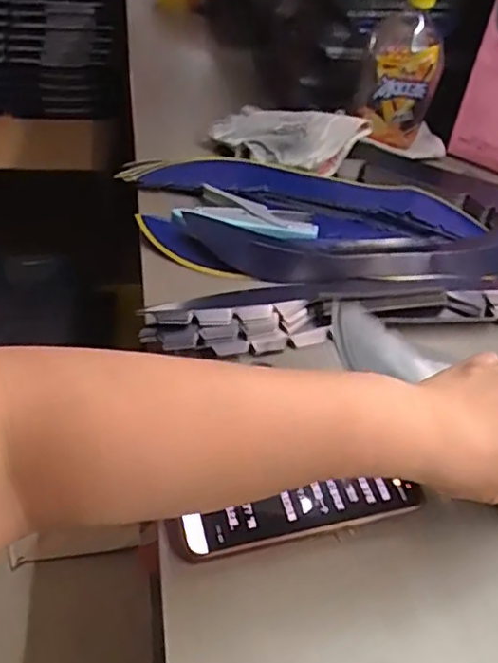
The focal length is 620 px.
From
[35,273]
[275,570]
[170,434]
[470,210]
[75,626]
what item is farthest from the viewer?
[35,273]

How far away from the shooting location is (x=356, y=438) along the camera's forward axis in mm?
305

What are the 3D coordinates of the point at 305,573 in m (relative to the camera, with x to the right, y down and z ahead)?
(0.035, 0.147, 0.375)

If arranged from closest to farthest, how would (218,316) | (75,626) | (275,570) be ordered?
(275,570) < (218,316) < (75,626)

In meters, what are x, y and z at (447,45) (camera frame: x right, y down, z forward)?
(0.263, -0.380, 0.812)

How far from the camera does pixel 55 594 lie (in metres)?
1.132

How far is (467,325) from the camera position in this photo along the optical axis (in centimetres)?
57.5

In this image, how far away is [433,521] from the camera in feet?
1.326

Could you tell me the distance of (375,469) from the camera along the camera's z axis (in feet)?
1.039

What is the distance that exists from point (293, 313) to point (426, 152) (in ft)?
1.490

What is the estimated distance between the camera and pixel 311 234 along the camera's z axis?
647 mm

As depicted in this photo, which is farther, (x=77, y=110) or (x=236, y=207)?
(x=77, y=110)

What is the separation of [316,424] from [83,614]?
3.205ft

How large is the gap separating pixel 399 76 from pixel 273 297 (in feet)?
1.324

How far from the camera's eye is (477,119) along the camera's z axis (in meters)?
0.816

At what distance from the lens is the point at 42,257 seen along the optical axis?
5.780ft

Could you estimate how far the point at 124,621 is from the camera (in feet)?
3.556

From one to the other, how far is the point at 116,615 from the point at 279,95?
967mm

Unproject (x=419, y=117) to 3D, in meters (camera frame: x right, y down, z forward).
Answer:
(0.223, -0.279, 0.798)

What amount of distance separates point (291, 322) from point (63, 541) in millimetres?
845

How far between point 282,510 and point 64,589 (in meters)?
0.899

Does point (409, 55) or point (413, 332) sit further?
point (409, 55)

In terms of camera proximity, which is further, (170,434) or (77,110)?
(77,110)
